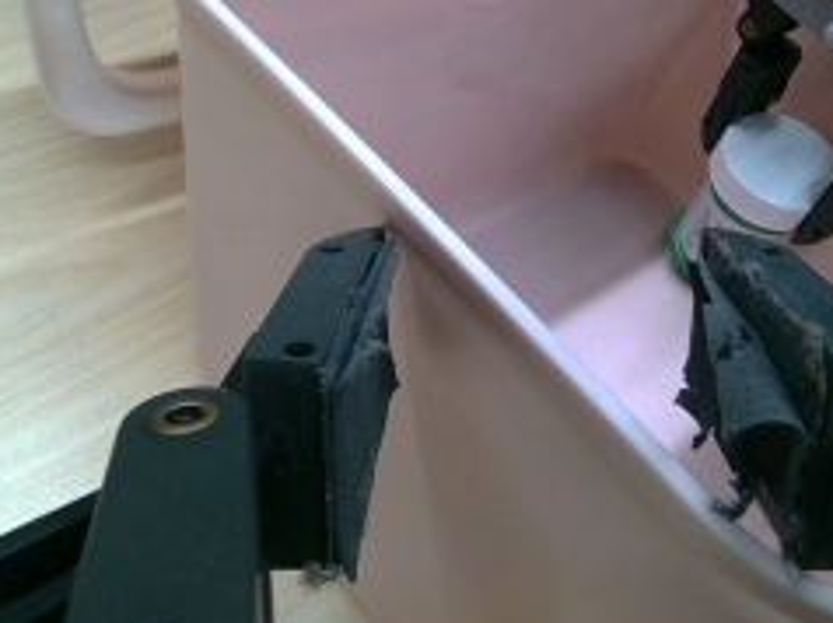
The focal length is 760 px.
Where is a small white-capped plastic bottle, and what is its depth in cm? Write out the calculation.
Position in the image: (775, 166)
Edge pixels: (712, 173), (790, 232)
Size in the image = sqrt((790 - 712)^2 + (232 - 173)^2) = 98 px
Real size: about 3.0 cm
Distance = focal length * real size / size in the image = 760 * 3.0 / 98 = 23.3 cm
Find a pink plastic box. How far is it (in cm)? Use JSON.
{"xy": [456, 50], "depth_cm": 21.9}
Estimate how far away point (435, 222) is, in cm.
9.0
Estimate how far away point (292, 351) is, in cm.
7.2
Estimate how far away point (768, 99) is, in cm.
25.0
